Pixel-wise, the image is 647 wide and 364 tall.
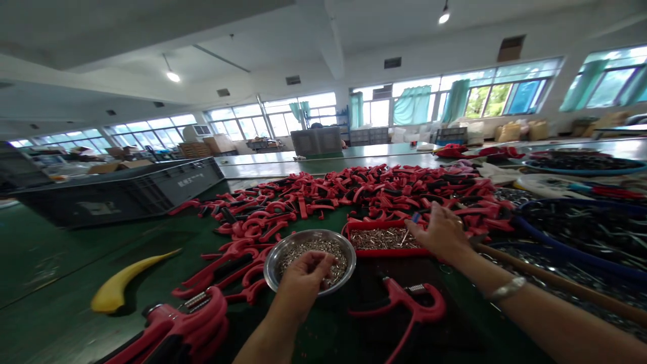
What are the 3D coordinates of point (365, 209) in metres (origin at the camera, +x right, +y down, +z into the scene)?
(0.133, 0.119, 0.560)

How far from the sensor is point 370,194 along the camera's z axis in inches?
23.83

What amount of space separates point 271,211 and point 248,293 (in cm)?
32.2

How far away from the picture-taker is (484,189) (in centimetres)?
53.0

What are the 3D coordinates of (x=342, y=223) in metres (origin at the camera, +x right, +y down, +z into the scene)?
(0.048, 0.173, 0.523)

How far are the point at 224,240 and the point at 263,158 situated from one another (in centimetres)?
689.9

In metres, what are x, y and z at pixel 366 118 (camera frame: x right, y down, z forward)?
(1.253, -2.873, 5.195)

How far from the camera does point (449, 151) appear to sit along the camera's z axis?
1202 millimetres

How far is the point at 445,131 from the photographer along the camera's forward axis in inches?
195.05

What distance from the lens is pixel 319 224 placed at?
0.537m

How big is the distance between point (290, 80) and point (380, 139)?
3.764 metres

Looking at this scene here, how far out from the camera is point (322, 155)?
6.302 ft

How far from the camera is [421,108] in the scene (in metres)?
5.136

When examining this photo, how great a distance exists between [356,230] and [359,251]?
0.092 m

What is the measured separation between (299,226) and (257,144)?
734.4cm

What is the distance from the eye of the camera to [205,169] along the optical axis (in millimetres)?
1006

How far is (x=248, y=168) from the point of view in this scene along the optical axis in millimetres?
7443
